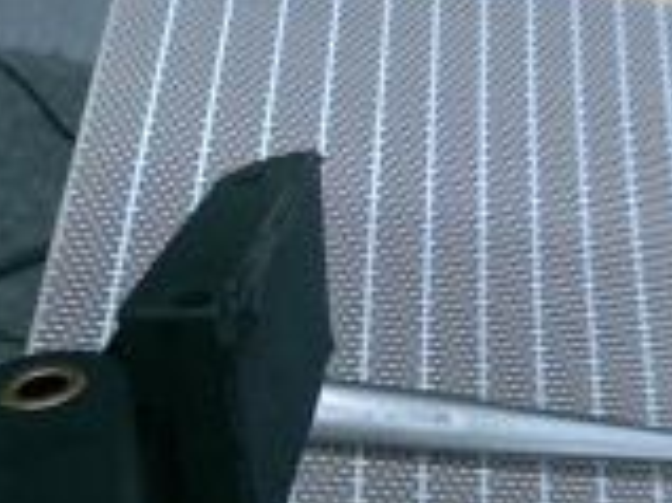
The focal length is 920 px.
- Depth to the fork handle seen at [547, 437], please.
- 7.4 inches.
- From where this photo was taken, how far away is the placemat seen at [526, 133]?
- 8.8 inches.
- The point at [386, 378] is how far from the camera?
- 7.6 inches.
- Need to know how much deeper the point at [188, 2] is than the point at [78, 488].
- 6.5 inches.
